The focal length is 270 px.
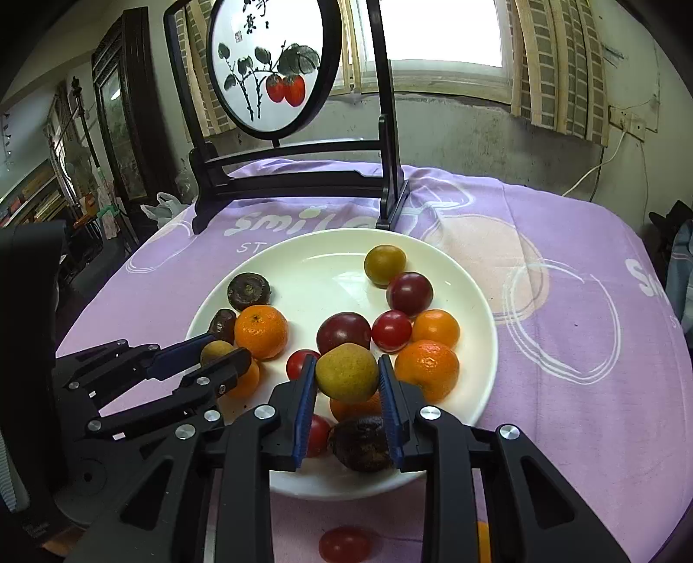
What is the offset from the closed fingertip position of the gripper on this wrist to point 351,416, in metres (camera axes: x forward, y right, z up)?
(0.006, 0.001, -0.030)

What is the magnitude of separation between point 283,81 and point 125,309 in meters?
0.39

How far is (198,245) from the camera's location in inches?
14.95

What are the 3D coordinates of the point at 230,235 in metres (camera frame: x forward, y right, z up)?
(0.374, -0.179, 0.090)

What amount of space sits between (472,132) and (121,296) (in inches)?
41.20

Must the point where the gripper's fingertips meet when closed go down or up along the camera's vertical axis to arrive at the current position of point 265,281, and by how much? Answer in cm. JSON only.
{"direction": "up", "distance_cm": 4.9}

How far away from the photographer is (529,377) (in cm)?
17.0

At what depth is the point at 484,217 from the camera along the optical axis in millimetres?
310

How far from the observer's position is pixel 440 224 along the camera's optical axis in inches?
12.42

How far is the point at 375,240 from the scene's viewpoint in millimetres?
280

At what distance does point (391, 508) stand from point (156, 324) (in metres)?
0.32

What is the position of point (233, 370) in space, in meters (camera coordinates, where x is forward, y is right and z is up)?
(0.138, -0.065, -0.043)

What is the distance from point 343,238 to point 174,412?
24.0 centimetres

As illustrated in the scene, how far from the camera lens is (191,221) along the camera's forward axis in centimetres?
45.0

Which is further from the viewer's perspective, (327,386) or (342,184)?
(342,184)

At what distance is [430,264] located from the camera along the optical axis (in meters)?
0.25

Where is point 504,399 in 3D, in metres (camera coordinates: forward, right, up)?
(0.166, 0.119, -0.079)

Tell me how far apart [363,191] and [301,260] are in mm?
144

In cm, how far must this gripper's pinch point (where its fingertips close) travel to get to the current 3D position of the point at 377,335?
7.0

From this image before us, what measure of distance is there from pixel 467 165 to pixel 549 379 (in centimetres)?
88.3

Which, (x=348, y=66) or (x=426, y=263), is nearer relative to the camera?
(x=426, y=263)

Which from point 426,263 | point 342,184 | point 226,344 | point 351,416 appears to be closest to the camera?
point 351,416

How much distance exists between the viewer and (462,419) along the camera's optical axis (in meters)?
0.14

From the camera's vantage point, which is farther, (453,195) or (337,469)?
(453,195)

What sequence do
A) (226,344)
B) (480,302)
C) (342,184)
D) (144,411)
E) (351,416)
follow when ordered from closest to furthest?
(144,411)
(351,416)
(226,344)
(480,302)
(342,184)

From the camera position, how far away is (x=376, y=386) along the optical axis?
4.35 inches

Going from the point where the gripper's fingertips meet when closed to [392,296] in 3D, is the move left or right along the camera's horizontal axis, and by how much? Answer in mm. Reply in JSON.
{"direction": "right", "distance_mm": 35}
